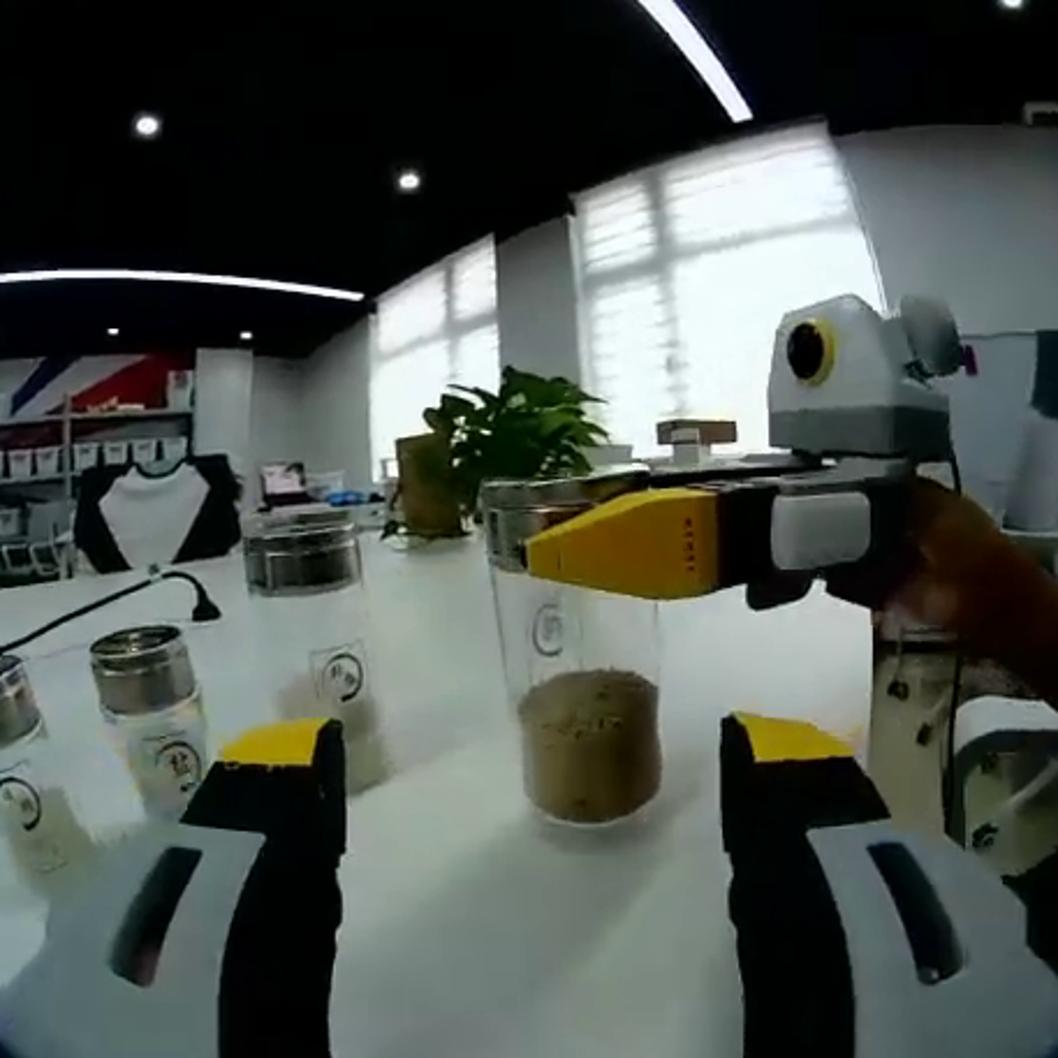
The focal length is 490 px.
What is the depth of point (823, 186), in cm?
173.0
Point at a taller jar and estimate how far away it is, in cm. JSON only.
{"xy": [579, 651], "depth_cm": 13.8}
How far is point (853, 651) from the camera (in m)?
0.289
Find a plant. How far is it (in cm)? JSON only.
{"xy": [529, 431], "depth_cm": 95.1}
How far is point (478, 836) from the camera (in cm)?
16.0
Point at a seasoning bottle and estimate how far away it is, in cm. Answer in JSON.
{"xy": [142, 665], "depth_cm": 12.2}
